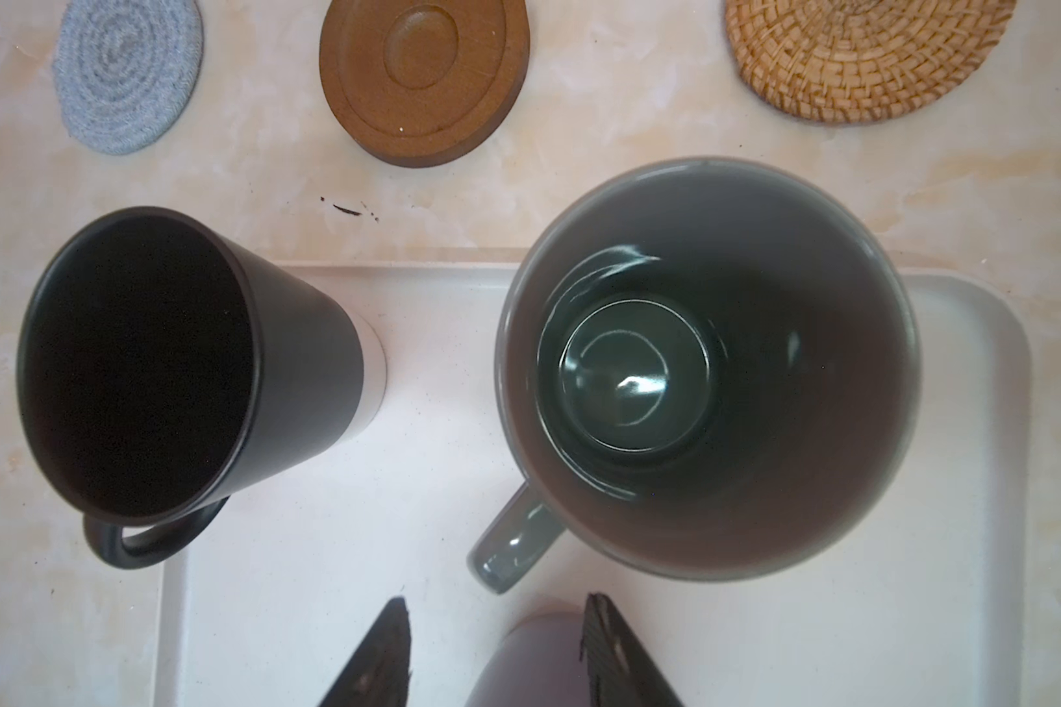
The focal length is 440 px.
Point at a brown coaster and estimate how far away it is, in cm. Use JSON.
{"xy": [422, 66], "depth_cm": 22.3}
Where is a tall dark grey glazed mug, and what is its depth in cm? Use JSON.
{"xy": [669, 350], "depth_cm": 19.0}
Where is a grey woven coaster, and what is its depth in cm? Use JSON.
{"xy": [128, 44], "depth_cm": 26.0}
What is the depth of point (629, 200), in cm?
9.6
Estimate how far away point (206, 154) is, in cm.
25.4
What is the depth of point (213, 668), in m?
0.238
